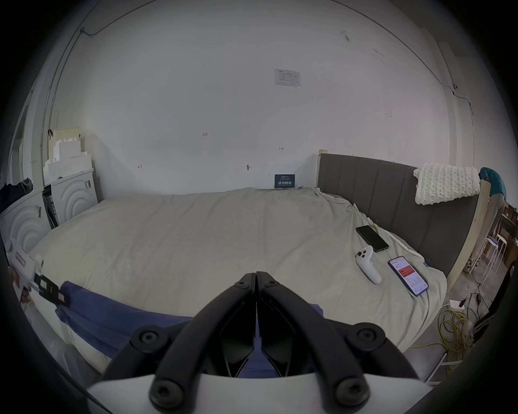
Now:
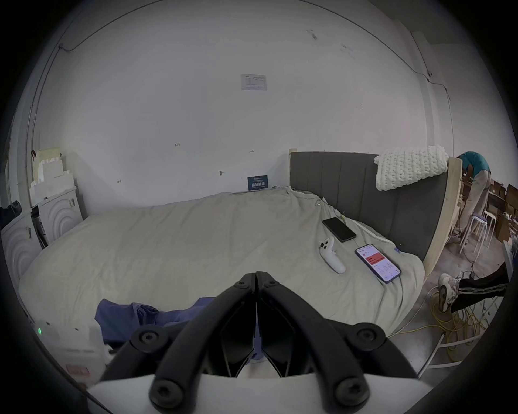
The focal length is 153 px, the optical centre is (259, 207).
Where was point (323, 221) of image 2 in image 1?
[356, 229]
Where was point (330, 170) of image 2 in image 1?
[365, 177]
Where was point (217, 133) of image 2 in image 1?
[247, 126]
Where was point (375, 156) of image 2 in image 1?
[414, 169]
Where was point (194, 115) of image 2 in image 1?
[225, 106]
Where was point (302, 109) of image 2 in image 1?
[334, 110]
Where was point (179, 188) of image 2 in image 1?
[202, 179]
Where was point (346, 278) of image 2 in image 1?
[381, 289]
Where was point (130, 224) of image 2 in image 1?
[150, 212]
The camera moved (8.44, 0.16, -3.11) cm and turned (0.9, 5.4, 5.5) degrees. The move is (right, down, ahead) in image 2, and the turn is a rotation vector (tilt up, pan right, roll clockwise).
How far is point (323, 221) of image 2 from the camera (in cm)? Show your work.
Same point in image 1: (356, 229)
Lens distortion: too large to triangulate
Depth ≈ 61.0 cm
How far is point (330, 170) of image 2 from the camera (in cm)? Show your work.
Same point in image 1: (365, 177)
Lens distortion: too large to triangulate
Depth ≈ 71.8 cm
